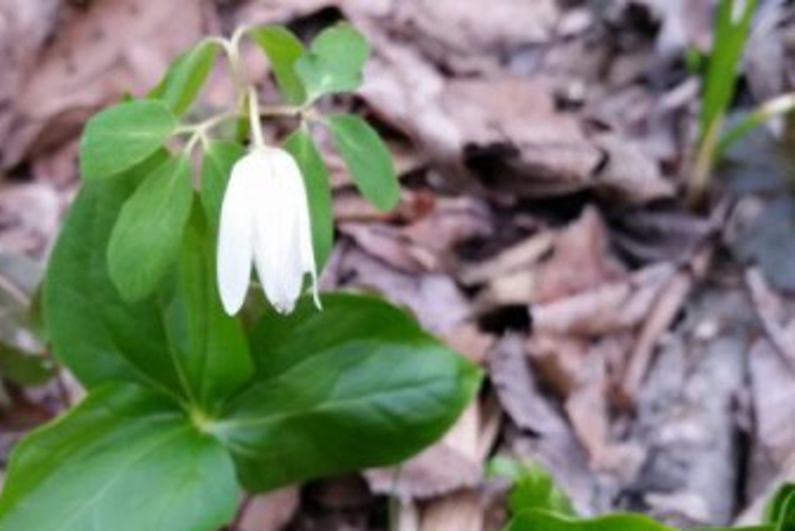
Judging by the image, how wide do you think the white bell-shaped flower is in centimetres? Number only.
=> 1.2
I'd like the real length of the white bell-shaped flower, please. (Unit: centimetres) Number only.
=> 2.3
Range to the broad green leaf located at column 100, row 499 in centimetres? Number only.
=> 29.8
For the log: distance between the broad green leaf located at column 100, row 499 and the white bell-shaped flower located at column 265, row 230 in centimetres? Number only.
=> 5.9
